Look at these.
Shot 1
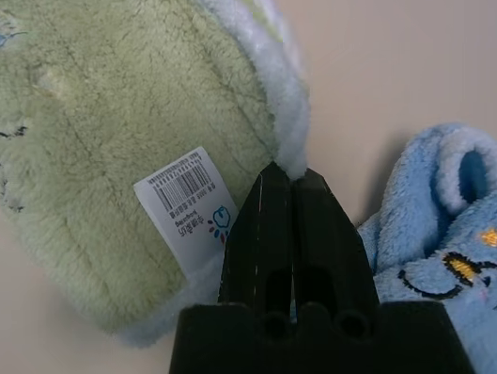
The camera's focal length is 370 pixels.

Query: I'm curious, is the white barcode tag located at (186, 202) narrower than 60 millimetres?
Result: yes
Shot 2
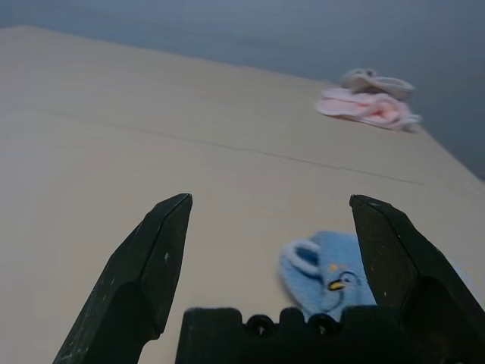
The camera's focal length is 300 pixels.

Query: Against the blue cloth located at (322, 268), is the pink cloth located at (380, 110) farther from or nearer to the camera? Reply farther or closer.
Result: farther
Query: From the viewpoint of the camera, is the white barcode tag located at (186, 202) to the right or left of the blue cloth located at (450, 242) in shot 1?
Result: left
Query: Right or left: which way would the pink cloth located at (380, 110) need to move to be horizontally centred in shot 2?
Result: left
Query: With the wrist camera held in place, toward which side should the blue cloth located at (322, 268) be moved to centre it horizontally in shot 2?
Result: left
